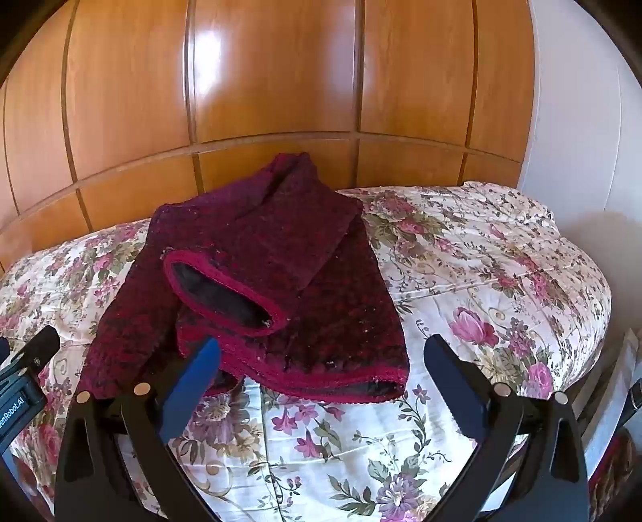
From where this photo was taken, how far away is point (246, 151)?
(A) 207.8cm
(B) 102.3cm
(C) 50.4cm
(C)

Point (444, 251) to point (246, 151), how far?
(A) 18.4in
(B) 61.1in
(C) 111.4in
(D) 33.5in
(A)

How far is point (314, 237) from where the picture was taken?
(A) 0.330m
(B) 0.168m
(A)

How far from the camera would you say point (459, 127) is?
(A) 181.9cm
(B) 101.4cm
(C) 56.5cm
(C)

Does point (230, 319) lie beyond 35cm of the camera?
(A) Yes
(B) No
(B)

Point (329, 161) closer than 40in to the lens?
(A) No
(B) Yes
(B)

